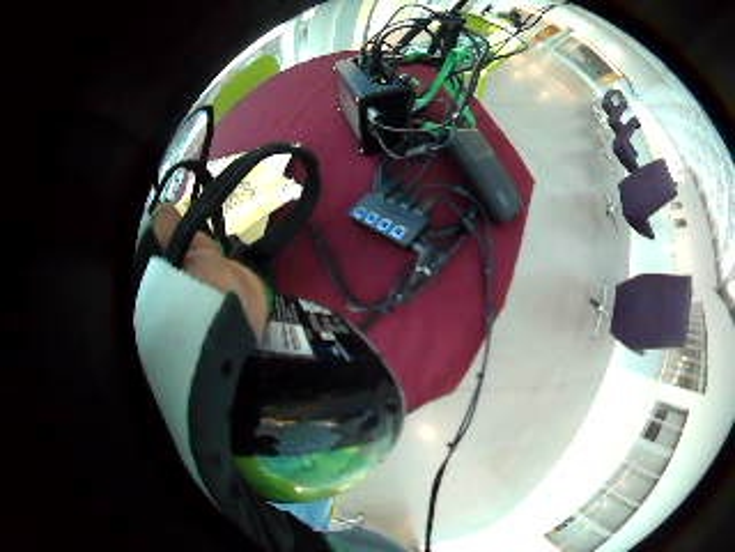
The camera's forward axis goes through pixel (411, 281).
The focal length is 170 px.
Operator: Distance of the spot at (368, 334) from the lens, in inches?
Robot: 8.7 inches
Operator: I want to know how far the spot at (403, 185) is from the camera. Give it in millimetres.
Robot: 213 millimetres
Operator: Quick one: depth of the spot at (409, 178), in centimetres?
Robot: 21.6 centimetres
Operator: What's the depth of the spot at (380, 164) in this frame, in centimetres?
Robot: 21.6 centimetres
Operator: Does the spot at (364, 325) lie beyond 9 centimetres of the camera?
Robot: yes
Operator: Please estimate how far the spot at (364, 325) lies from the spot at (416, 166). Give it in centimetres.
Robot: 23.0 centimetres
